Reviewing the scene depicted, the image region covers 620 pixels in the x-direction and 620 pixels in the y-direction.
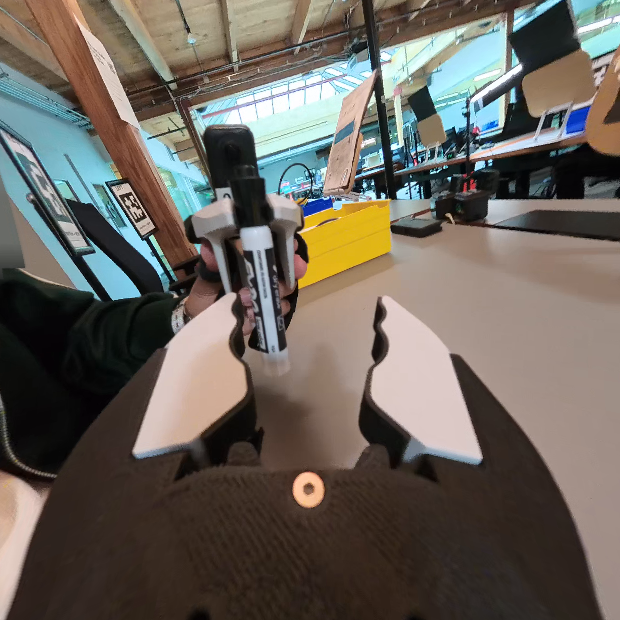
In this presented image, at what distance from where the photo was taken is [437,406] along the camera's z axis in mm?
72

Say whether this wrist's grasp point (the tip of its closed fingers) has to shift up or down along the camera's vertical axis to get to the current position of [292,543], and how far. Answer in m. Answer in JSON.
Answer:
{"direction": "down", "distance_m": 0.046}

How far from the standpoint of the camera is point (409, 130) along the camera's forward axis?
3443mm

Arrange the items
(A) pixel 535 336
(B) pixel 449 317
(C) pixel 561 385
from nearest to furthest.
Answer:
(C) pixel 561 385 → (A) pixel 535 336 → (B) pixel 449 317

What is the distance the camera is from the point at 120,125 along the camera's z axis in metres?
1.445

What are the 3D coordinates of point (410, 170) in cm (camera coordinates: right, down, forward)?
(103.6, -143.6, 268.7)

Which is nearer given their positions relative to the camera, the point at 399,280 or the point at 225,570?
the point at 225,570

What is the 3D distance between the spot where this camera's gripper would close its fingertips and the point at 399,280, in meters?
0.312

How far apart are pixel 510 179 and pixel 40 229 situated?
498.5 centimetres

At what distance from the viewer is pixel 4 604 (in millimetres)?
150

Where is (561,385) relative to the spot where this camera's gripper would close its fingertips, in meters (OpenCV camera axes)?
(0.181, 0.061, 0.042)

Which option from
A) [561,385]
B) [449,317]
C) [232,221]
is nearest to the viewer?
[232,221]

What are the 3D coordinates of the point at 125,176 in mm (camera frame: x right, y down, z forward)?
(-1094, -794, 1543)

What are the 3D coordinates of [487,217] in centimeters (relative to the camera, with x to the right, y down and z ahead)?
(39.0, -20.4, 57.2)

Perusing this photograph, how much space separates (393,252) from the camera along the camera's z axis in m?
0.544

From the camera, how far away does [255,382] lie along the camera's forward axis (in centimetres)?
29.2

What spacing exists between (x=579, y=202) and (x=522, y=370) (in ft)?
1.667

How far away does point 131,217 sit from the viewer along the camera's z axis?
4.584ft

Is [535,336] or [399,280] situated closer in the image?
[535,336]

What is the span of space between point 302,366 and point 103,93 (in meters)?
1.953

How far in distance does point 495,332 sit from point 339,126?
4.508 ft

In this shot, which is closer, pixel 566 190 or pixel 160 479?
pixel 160 479

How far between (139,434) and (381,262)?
0.501 m

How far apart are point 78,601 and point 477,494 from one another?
0.070m

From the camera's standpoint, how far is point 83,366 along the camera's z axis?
29.7 cm

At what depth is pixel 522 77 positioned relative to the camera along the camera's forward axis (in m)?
1.579

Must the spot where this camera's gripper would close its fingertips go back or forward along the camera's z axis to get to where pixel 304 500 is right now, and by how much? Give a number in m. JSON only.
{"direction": "back", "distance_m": 0.093}
